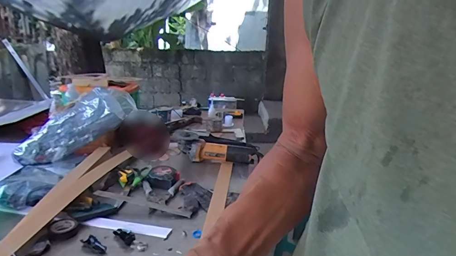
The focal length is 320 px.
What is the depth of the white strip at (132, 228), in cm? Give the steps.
Edges: (88, 220), (169, 234)
Actual size ≈ 18.2 cm
Size in pixels = √((169 - 88)² + (234 - 220)²) = 82 px
Distance = focal length × actual size / size in pixels = 320 × 18.2 / 82 = 71.0 cm
